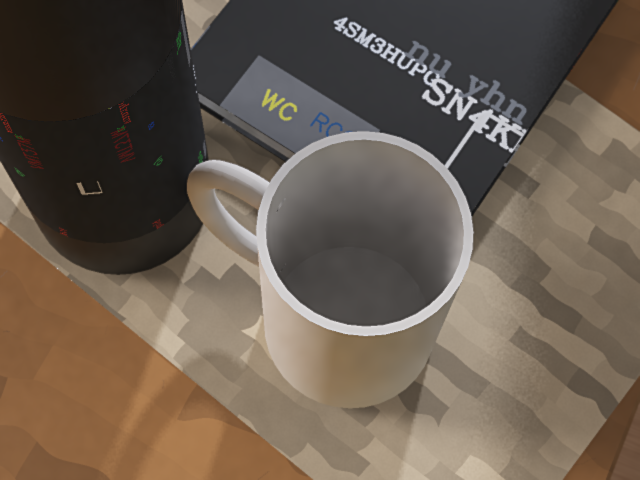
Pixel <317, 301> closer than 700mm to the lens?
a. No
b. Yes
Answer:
b. Yes
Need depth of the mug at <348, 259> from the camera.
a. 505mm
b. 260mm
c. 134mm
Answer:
a. 505mm
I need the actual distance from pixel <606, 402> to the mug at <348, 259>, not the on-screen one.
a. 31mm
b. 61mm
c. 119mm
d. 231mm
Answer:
c. 119mm
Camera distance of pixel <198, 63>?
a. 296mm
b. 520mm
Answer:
b. 520mm
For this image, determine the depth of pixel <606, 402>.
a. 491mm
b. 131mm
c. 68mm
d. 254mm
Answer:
a. 491mm
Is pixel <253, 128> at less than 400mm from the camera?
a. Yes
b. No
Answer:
b. No
